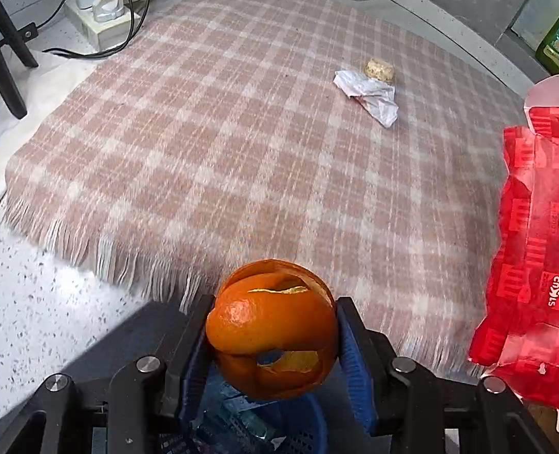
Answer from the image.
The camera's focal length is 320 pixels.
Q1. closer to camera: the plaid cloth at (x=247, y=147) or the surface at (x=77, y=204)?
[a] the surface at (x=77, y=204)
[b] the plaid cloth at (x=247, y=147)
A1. a

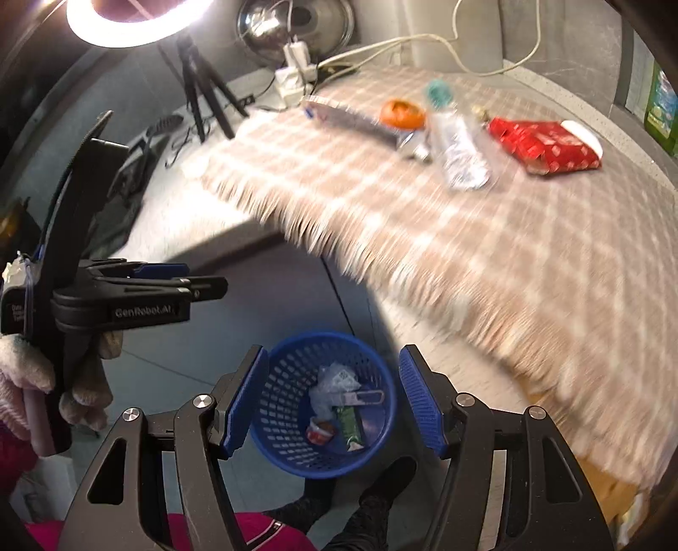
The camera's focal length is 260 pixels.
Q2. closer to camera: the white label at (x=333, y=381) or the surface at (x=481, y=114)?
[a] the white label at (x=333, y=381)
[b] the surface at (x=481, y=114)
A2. b

